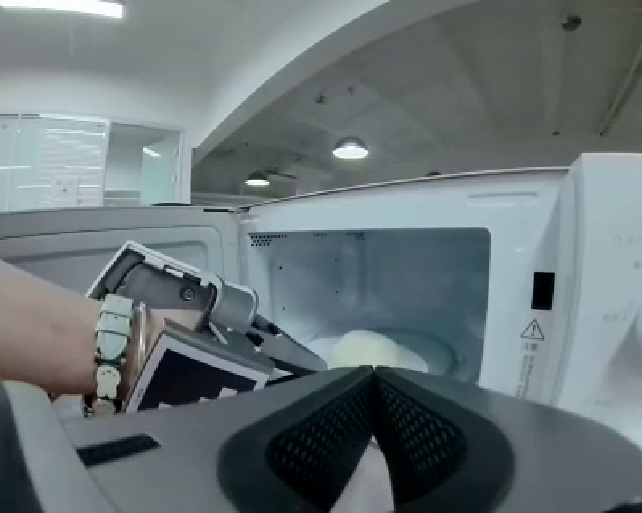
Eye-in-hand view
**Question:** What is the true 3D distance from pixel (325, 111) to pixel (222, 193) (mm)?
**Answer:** Approximately 3153 millimeters

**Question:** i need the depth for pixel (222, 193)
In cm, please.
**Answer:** Approximately 556.0 centimeters

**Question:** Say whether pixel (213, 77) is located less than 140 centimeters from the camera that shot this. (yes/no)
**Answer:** No

